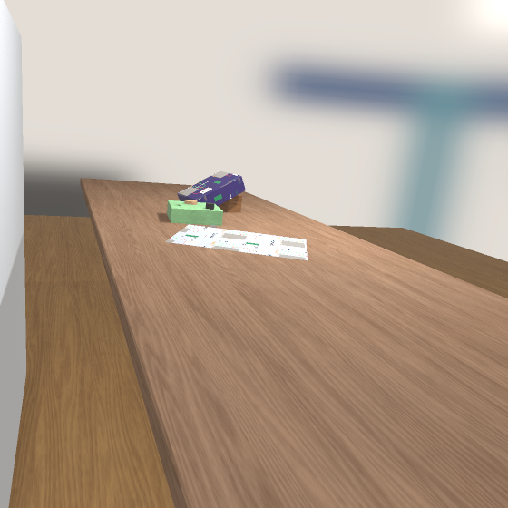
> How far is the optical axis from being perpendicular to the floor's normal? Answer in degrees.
14°
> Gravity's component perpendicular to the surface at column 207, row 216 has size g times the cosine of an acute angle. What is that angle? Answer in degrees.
90°
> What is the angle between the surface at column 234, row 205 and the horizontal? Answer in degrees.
90°
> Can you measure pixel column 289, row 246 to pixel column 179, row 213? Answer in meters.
0.30 m
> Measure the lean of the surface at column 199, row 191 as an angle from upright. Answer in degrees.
64°
